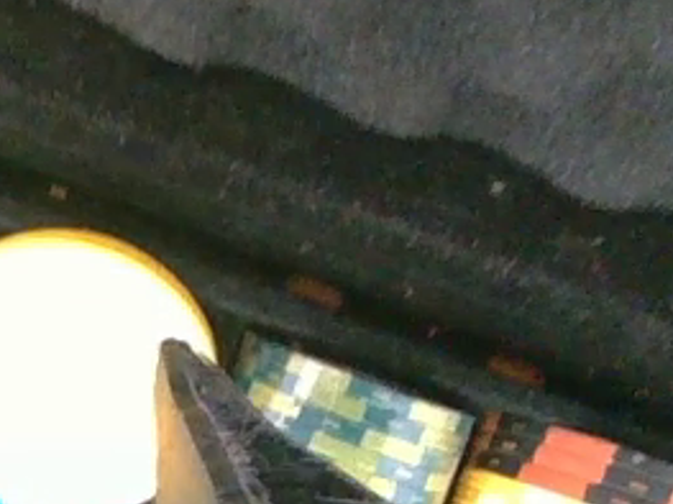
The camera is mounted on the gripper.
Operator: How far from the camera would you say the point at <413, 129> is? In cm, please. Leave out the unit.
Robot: 17.8
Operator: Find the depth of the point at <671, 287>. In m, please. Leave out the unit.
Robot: 0.190
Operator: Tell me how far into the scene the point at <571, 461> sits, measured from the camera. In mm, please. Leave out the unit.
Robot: 186
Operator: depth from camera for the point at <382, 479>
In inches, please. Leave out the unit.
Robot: 7.0
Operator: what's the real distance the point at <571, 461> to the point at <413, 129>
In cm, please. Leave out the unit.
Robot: 5.7
